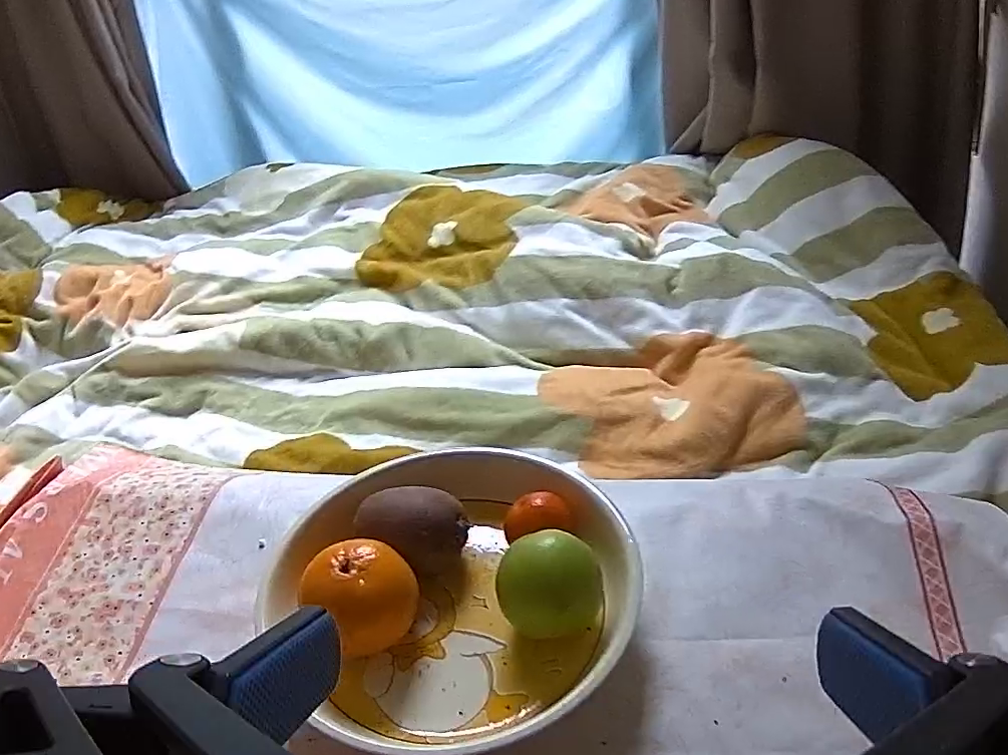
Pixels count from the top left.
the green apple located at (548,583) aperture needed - 5.1 cm.
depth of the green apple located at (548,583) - 34.6 cm.
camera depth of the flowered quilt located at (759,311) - 86.4 cm.
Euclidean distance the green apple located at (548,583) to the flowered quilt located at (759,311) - 60.9 cm.
